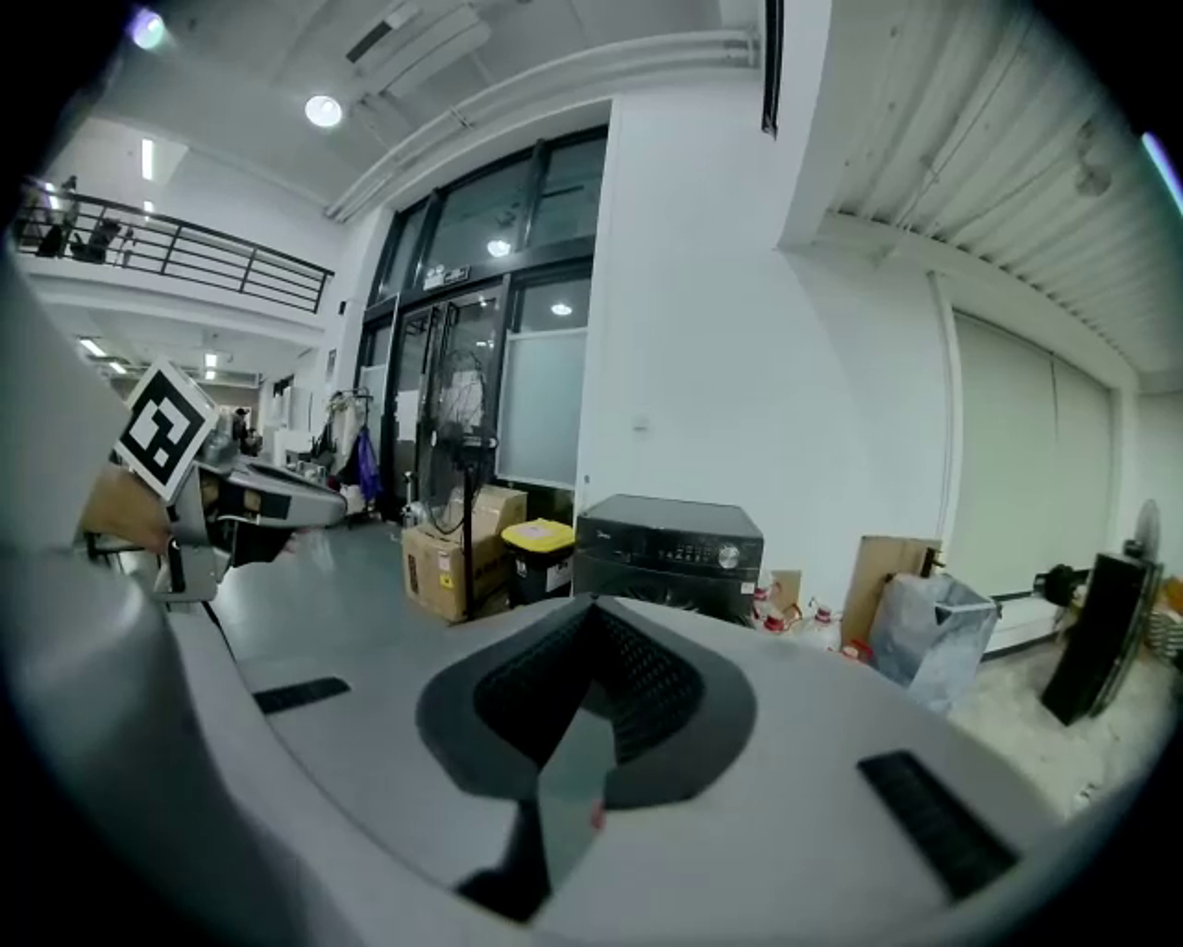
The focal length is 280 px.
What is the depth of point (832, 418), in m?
1.26
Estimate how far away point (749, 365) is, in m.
1.40
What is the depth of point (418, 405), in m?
2.66
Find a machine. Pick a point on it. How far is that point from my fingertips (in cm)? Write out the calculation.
Where the fingertips would meet: pixel (578, 593), depth ≈ 10.7 cm
Machine: pixel (668, 546), depth ≈ 81.9 cm
Ahead = object depth - fingertip depth = 81.9 - 10.7 = 71.2 cm
Right of the fingertips ≈ 22.9 cm
Down from the fingertips ≈ 20.7 cm
Straight-line distance = √(ahead² + right² + down²) = √(71.2² + 22.9² + 20.7²) = 77.6 cm
